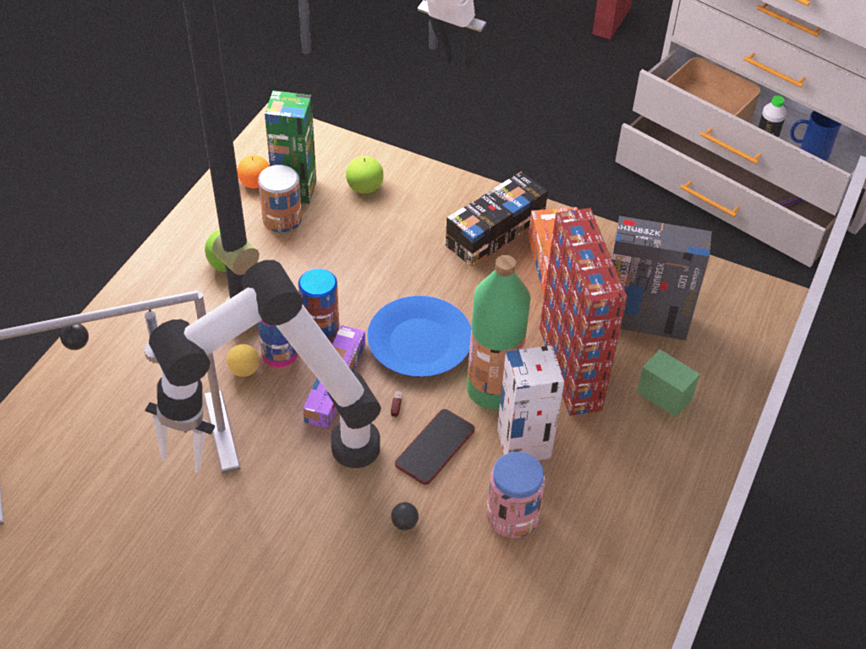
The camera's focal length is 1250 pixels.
Q: Is the can @ (321,299) less than 1 m away from where the picture was taken?
A: no
Q: Is the phone @ (435,446) less than 3 m away from where the picture was taken?
A: yes
Q: Is the box @ (494,218) less than 1 m away from where the picture was taken?
A: no
Q: Is pixel (494,177) less than 2 m away from where the picture was taken?
A: no
Q: Is the ball @ (243,360) less than 5 m away from where the picture was taken?
A: yes
Q: Is pixel (444,355) less than 1 m away from where the picture was taken?
A: no
Q: Tell me which of pixel (42,318) and pixel (379,325) sits nearer to the lens.
A: pixel (379,325)
